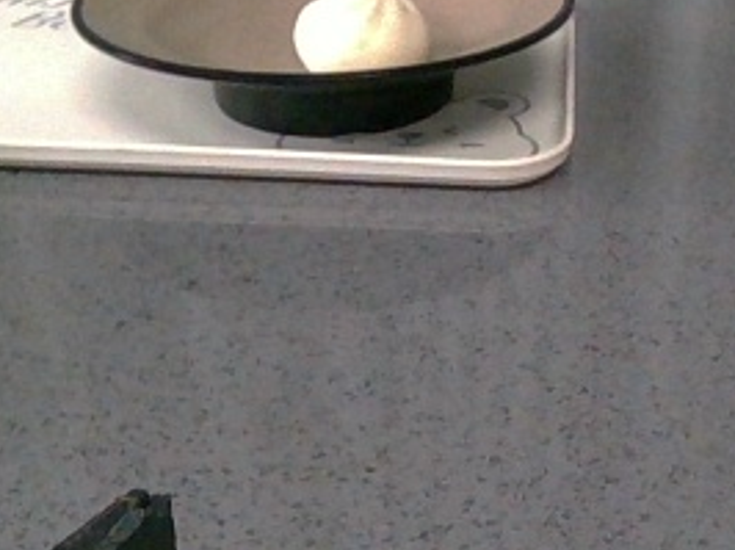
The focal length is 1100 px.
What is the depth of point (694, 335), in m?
0.360
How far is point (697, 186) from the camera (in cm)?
46.0
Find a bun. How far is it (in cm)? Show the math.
Position in the image: (357, 26)
Edge pixels: (293, 29), (425, 20)
Apparent size = sqrt((425 - 293)^2 + (29 - 20)^2) = 132 px
True size ≈ 5.7 cm
Depth = focal length * true size / apparent size = 1100 * 5.7 / 132 = 47.5 cm
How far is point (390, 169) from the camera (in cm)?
44.4
